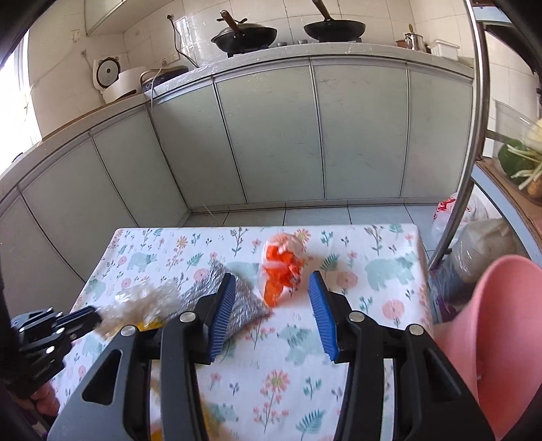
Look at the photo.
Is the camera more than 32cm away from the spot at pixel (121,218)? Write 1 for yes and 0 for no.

1

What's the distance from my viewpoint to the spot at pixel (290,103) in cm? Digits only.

71.8

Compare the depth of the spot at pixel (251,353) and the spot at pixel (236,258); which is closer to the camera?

spot at pixel (251,353)

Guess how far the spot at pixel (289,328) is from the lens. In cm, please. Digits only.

17.9

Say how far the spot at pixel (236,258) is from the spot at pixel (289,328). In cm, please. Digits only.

11.3

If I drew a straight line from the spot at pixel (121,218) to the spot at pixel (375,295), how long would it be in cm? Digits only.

88.0

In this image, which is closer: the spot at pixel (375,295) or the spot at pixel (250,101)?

spot at pixel (375,295)

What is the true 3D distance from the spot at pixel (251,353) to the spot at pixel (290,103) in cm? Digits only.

81.2

